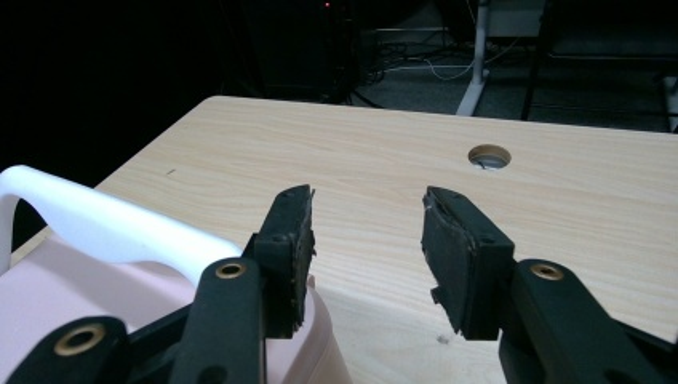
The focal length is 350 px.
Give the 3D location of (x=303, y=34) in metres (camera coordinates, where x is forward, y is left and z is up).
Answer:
(1.581, 0.161, 0.716)

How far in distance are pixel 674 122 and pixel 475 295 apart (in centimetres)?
175.3

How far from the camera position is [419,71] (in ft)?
6.32

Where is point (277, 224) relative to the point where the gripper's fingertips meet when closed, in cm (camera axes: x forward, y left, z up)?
(-3.3, 2.3, -0.1)

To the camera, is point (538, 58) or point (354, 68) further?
point (354, 68)

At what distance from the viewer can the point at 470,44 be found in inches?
75.73

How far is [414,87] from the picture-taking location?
5.927 ft

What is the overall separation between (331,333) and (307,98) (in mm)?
1730

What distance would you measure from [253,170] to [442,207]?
0.43 m

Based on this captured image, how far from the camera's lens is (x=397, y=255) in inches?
13.83

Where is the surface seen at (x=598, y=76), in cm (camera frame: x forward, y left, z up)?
(158.3, -119.6, 53.0)

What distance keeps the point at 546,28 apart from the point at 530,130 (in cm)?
83.1

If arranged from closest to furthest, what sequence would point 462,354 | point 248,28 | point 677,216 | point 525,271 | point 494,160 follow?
point 525,271 < point 462,354 < point 677,216 < point 494,160 < point 248,28

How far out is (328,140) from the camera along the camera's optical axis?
520mm

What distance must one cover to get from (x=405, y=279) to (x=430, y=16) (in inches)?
82.21

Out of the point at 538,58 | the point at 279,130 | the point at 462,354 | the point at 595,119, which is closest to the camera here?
the point at 462,354

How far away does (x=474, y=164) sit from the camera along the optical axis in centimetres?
43.4

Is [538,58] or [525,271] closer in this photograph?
[525,271]

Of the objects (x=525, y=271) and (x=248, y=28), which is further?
(x=248, y=28)

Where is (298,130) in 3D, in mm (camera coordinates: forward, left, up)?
(554, 64, 97)

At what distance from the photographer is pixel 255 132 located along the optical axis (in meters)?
0.57

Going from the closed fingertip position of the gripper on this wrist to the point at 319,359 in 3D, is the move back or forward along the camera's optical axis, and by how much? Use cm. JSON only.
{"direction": "forward", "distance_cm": 5.2}

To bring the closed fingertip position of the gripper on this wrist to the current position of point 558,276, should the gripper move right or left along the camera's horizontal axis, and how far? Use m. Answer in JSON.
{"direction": "right", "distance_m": 0.034}

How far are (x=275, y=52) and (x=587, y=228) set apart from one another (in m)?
1.60

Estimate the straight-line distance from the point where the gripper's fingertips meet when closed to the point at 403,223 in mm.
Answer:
275

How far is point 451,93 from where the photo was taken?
1.70 m

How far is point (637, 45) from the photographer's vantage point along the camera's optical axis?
95.0 centimetres
